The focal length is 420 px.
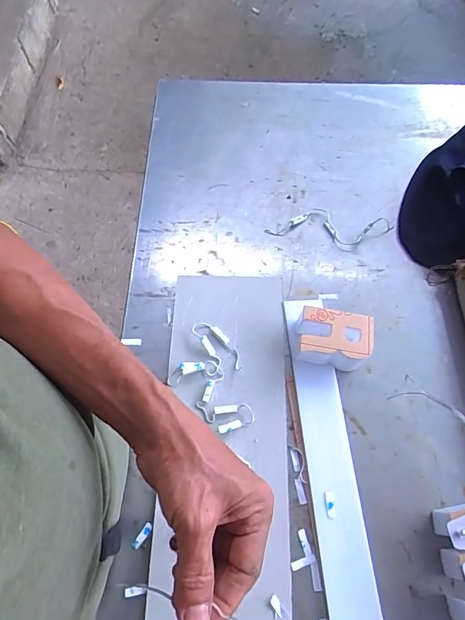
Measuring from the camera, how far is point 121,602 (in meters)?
0.40

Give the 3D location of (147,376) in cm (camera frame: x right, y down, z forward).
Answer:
(-6.0, 4.7, 29.3)

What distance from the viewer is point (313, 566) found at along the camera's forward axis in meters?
0.42

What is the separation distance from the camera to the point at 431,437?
47.4cm

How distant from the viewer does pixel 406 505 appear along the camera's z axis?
44.1cm

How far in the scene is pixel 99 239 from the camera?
149.8 cm

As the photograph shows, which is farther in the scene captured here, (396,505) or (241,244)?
(241,244)

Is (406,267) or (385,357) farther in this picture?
(406,267)

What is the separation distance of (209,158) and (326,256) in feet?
0.79

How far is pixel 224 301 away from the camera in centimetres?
53.6

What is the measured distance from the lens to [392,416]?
48.4cm

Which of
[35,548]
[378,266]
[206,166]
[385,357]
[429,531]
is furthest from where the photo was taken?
[206,166]

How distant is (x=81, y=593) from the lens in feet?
0.90

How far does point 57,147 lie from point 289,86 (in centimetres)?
124.9

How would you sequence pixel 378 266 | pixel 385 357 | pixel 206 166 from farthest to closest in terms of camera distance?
pixel 206 166 > pixel 378 266 > pixel 385 357

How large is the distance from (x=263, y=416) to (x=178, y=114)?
0.50m

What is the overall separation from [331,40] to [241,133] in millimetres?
1781

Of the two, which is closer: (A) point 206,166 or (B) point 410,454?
(B) point 410,454

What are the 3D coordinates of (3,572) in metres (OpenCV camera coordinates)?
(-0.115, 0.131, 0.209)

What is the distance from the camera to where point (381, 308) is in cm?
53.9

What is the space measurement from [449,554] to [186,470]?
1.054 feet

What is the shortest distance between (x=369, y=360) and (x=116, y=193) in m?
1.29

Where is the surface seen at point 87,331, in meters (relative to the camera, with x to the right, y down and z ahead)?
(-0.106, 0.016, 0.304)
